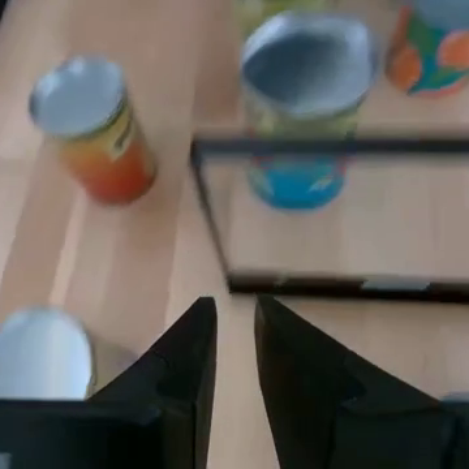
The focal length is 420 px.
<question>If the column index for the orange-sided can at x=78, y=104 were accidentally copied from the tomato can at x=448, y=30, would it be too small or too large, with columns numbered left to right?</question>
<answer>too large</answer>
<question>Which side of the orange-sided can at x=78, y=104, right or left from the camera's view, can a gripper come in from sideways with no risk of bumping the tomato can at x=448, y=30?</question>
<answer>left</answer>
